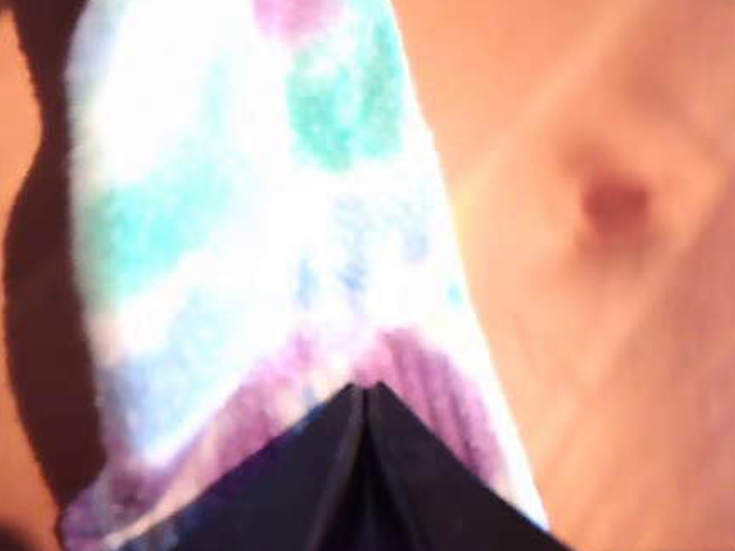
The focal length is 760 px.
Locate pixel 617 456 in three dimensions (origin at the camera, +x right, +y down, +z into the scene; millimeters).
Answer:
(48, 35, 150)

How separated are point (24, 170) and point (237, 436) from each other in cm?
5.6

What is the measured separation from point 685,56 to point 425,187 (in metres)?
0.08

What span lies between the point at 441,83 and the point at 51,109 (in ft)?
0.24

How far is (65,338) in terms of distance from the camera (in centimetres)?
12.3

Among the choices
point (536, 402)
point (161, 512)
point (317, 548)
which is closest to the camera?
point (317, 548)

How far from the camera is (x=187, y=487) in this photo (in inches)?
4.67

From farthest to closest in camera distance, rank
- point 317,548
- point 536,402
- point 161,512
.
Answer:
point 536,402 → point 161,512 → point 317,548

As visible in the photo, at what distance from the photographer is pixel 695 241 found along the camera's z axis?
163mm

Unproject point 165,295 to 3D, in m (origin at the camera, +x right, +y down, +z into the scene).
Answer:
(-0.032, 0.003, 0.119)

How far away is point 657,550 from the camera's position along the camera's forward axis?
0.15 meters

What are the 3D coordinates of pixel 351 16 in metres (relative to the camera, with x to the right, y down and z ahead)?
(-0.003, -0.046, 0.134)

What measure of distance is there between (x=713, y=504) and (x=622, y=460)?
2.1 centimetres

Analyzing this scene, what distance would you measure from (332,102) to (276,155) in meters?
0.01

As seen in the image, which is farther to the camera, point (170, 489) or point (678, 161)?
point (678, 161)

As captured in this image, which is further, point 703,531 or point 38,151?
point 703,531

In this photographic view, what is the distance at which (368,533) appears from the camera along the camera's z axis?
0.11 meters

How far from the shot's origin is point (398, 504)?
9.5cm

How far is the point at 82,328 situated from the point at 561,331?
88 mm

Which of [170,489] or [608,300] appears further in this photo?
[608,300]

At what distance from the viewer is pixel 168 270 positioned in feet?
0.39

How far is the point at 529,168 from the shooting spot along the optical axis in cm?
15.4

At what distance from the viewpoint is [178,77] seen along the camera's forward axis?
0.12 m
